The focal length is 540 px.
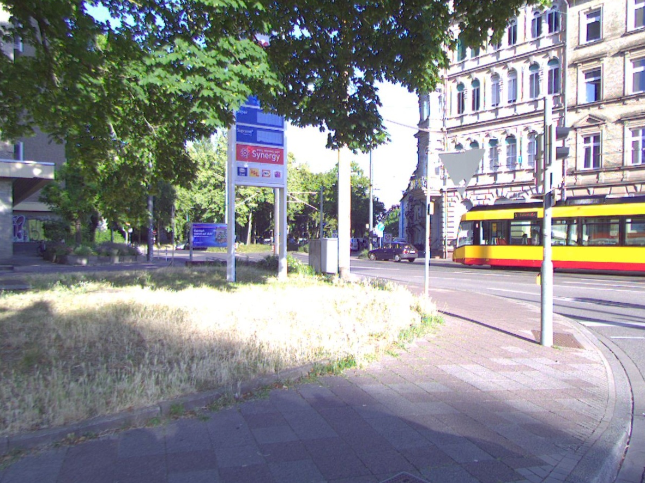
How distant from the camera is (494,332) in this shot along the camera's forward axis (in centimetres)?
838

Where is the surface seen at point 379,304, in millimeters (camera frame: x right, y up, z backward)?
(1021, -1084, -9599)

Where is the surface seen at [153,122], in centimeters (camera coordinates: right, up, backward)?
(-292, 199, -940)

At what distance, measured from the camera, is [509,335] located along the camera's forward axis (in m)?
8.12

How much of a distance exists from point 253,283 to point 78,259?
1572 cm

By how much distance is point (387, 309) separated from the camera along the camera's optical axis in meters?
9.21

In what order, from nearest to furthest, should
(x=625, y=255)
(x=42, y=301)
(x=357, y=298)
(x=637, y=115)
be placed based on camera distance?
(x=42, y=301)
(x=357, y=298)
(x=625, y=255)
(x=637, y=115)

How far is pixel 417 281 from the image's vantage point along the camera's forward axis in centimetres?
1823

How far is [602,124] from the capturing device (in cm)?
3115

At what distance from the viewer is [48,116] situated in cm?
792

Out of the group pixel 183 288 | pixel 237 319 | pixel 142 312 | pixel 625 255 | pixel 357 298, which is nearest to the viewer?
pixel 237 319

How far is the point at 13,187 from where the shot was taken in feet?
86.4

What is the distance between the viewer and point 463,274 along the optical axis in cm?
2232

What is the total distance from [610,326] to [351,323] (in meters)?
5.16

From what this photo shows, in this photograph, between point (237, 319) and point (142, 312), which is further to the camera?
point (142, 312)

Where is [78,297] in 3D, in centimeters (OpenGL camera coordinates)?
(-440, -97, -977)

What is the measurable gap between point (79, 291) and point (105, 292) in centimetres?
76

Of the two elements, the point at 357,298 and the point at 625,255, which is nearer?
the point at 357,298

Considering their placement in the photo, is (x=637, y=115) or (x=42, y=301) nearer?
(x=42, y=301)

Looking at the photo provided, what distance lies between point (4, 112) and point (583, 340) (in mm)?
11246

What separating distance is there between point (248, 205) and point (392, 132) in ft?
220

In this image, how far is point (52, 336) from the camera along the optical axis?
6.12m

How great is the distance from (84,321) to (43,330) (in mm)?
801
